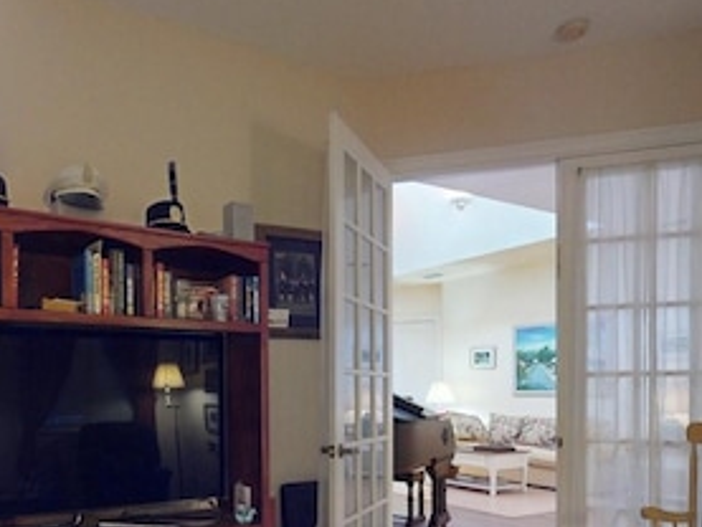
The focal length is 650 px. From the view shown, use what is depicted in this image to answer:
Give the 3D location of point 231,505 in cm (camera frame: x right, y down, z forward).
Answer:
(-50, 100, 247)

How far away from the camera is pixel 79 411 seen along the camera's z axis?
214 centimetres

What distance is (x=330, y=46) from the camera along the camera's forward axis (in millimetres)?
3495

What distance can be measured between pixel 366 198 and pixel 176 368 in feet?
4.53

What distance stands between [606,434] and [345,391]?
1435mm

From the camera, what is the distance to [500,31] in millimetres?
3486

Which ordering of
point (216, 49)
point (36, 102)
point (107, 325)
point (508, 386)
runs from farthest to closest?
point (508, 386) > point (216, 49) > point (36, 102) > point (107, 325)

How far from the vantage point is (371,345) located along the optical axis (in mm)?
3268

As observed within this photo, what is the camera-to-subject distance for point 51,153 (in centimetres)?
271

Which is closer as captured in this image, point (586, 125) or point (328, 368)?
point (328, 368)

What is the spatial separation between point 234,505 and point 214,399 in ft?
1.46

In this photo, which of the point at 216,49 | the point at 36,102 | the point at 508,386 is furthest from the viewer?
the point at 508,386

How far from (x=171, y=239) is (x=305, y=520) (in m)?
1.57

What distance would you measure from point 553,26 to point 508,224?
14.8ft

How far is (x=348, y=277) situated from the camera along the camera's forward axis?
3024mm

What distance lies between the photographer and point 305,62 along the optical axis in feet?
11.8

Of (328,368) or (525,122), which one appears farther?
(525,122)

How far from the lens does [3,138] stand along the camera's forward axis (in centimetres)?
260

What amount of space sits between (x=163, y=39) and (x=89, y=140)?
0.63 m

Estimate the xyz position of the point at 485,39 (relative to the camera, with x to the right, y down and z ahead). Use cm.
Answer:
(60, -102, 354)

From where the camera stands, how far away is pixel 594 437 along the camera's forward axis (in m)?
3.40

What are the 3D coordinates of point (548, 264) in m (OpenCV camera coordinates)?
(2.53, 0.15, 9.27)

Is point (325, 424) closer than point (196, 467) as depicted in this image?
No
